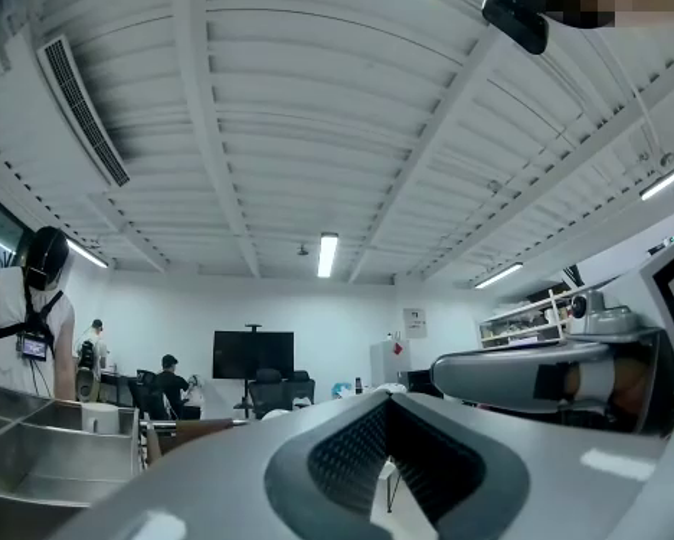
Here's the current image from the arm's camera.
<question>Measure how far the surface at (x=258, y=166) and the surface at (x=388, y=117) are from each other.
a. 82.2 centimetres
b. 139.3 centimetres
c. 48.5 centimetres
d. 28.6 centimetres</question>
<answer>b</answer>
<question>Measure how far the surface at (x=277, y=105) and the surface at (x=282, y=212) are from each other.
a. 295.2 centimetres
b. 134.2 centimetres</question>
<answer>b</answer>
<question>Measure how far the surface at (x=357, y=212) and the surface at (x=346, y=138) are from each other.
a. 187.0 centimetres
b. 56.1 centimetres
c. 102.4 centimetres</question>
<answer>c</answer>
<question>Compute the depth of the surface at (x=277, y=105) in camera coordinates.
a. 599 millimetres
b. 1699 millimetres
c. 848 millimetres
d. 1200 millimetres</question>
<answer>b</answer>
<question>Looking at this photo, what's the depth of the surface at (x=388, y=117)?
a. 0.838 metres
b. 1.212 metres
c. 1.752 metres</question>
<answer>c</answer>
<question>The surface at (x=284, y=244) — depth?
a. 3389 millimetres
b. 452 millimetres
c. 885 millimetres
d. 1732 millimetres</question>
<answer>a</answer>
